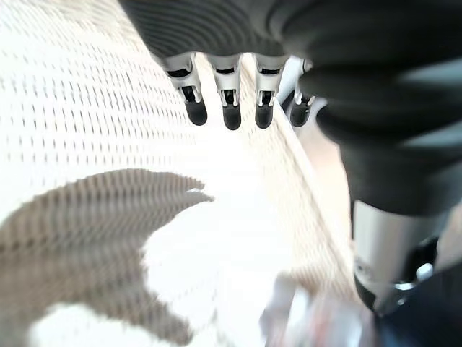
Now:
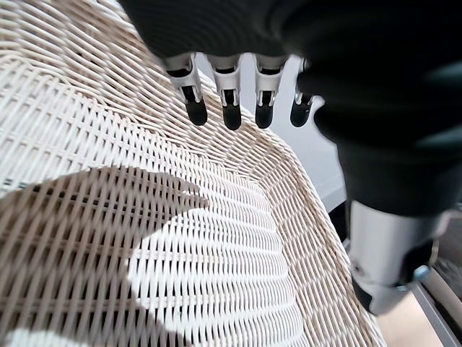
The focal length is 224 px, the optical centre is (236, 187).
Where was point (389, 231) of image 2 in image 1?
on the gripper
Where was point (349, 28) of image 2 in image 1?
on the gripper
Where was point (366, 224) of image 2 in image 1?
on the gripper
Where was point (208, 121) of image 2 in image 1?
hidden
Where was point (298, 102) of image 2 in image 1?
on the gripper
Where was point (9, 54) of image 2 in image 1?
out of view
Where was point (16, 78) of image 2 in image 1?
out of view
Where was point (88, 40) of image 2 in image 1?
out of view
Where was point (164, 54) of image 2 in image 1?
on the gripper
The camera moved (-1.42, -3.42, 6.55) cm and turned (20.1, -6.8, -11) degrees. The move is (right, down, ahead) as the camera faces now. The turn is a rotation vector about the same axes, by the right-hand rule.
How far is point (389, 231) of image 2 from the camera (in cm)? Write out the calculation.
Same point in image 1: it moves with the camera, so can't triangulate
Estimated depth: about 6.3 cm
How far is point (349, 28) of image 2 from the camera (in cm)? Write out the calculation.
Same point in image 1: it moves with the camera, so can't triangulate
Estimated depth: about 4.5 cm
